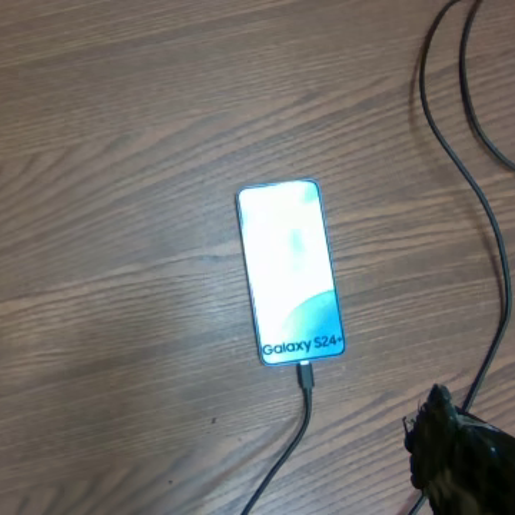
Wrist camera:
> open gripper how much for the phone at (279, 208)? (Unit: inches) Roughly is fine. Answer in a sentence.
For the phone at (279, 208), the width is 3 in.
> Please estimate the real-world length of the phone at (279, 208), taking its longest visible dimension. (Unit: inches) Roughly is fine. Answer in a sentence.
Measured along its longest side, the phone at (279, 208) is about 6 in.
